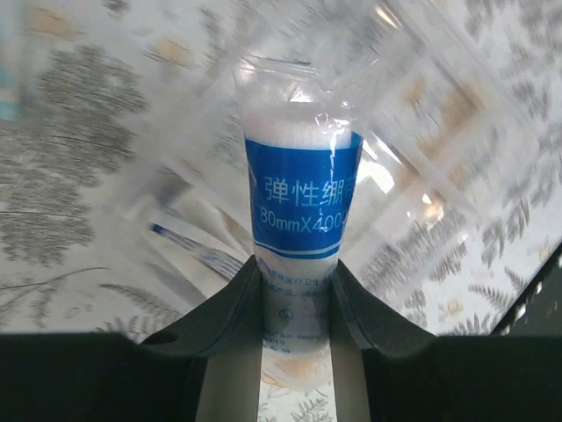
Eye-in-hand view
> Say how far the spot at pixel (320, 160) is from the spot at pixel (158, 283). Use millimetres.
156
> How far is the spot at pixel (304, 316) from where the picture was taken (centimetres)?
12.2
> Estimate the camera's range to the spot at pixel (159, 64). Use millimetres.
198
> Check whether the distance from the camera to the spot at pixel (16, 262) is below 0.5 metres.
yes
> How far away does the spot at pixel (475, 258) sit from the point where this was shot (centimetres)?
24.2
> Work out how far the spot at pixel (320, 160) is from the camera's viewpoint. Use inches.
4.0
